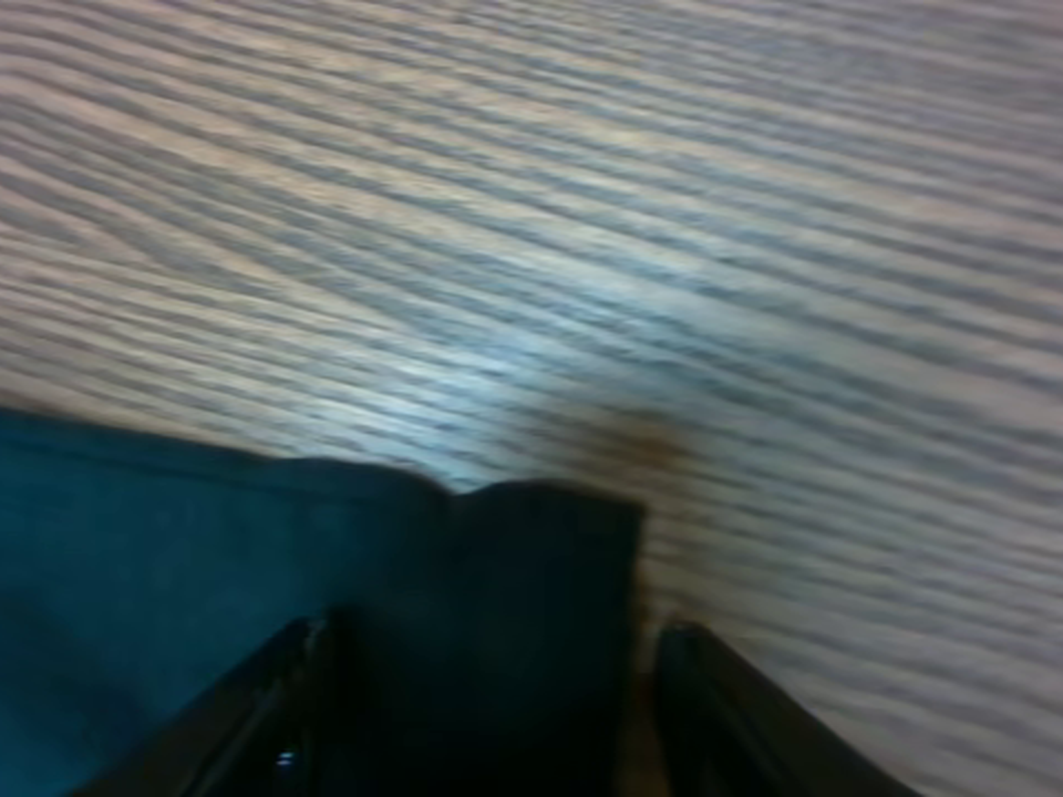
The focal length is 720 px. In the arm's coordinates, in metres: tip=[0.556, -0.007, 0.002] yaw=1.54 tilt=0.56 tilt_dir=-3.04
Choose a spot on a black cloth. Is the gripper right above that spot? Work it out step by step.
Black cloth: pixel (47, 565)
Going straight down, the gripper lands at: (493, 650)
Offset right in the picture ~ -0.069 m
Offset up in the picture ~ 0.011 m
Picture right, in the arm's axes = (cos(yaw), sin(yaw)) = (cos(1.54), sin(1.54)) = (0.031, 1.000)
Picture up, in the arm's axes = (-sin(yaw), cos(yaw)) = (-1.000, 0.031)
Move = offset right * picture right + offset up * picture up = -0.069 * (0.031, 1.000) + 0.011 * (-1.000, 0.031) = (-0.013, -0.069) m
Goal = tip + move = (0.556, -0.007) + (-0.013, -0.069) = (0.543, -0.076) m
Distance to move = sqrt((-0.013)**2 + (-0.069)**2) = 0.070 m
Lined up (within 0.02 m)? 0.070 >= 0.02, so no
